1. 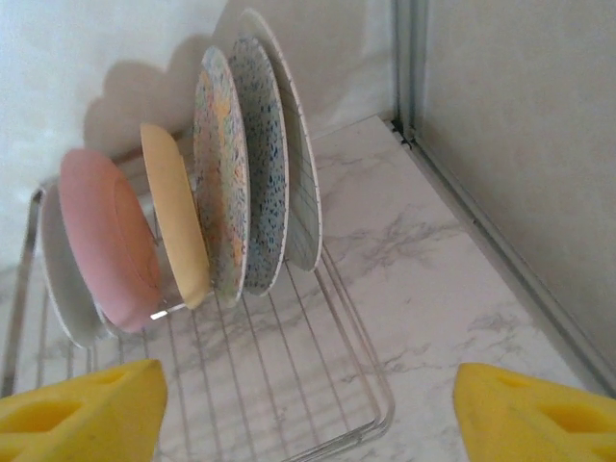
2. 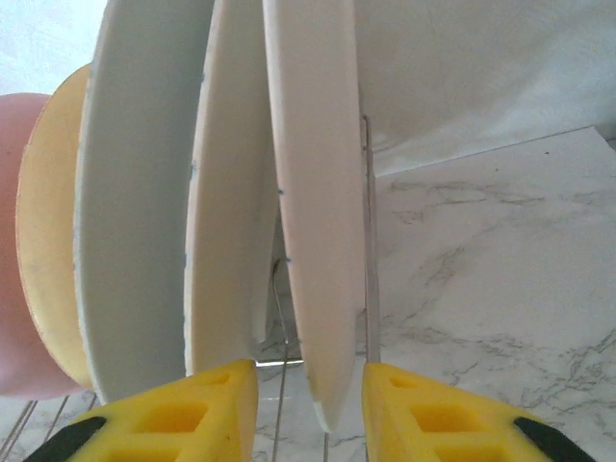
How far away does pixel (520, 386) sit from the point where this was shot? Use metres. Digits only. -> 0.203
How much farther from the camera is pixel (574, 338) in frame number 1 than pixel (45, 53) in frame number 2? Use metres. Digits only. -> 0.070
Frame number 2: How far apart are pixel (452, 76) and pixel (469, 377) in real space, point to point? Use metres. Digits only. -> 0.222
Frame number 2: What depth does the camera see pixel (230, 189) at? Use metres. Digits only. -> 0.082
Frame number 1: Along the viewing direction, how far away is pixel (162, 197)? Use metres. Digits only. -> 0.315
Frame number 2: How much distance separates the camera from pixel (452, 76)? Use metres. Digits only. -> 0.295
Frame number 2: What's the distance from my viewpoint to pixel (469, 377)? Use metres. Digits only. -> 0.215
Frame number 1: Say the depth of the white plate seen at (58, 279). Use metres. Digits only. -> 0.332
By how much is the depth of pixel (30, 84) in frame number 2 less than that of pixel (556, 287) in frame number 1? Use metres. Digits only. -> 0.084
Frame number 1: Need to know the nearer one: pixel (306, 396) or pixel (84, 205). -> pixel (84, 205)
